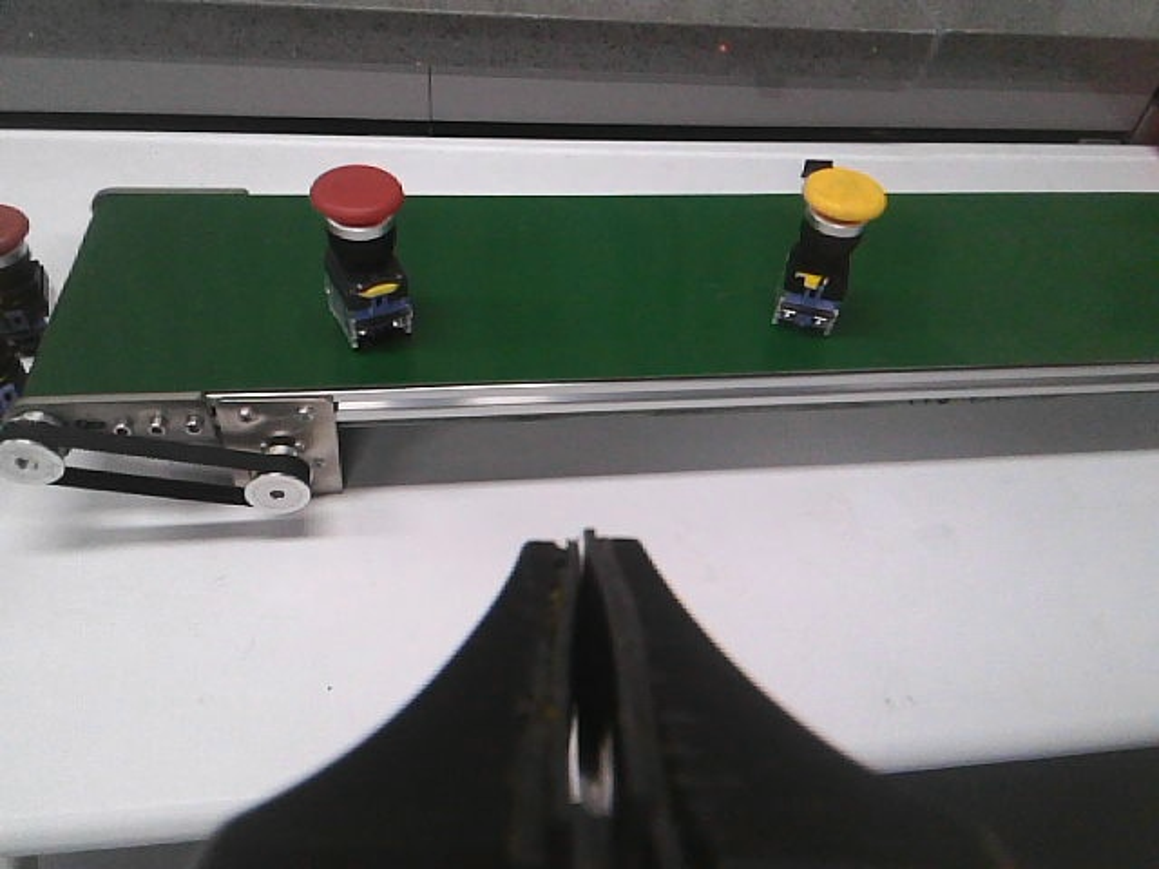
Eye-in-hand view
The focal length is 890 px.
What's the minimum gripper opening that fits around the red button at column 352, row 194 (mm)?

about 37 mm

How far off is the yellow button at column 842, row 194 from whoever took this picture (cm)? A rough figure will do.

about 40 cm

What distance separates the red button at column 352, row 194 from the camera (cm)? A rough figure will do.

about 37 cm

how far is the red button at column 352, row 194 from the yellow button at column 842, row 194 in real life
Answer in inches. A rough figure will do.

about 8 in

